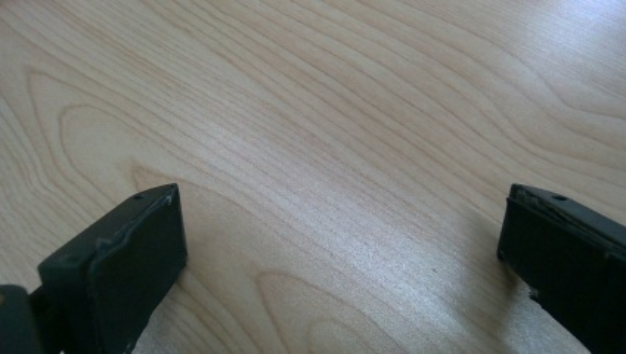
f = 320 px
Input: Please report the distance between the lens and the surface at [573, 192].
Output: Its depth is about 10.7 cm.
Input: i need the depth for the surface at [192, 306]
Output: Looks like 9.1 cm.
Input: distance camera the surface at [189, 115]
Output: Around 12.0 cm.
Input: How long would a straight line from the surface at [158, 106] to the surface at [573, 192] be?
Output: I'd say 15.0 cm.
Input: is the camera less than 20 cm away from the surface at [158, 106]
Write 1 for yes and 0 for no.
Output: 1
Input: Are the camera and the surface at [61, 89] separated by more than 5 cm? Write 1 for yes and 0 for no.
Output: 1
